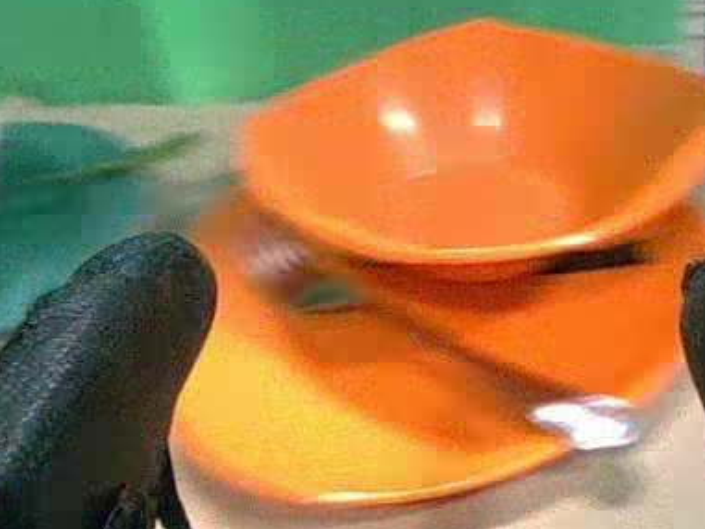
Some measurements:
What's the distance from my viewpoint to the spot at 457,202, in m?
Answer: Approx. 0.354 metres
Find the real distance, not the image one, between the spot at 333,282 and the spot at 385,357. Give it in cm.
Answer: Approx. 4.5 centimetres
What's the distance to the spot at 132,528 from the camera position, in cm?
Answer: Approx. 7.7 centimetres
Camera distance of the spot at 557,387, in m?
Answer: Approx. 0.252 metres
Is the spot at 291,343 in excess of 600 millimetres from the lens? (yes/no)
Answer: No
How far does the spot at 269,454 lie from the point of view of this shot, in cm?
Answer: Approx. 24.9 centimetres
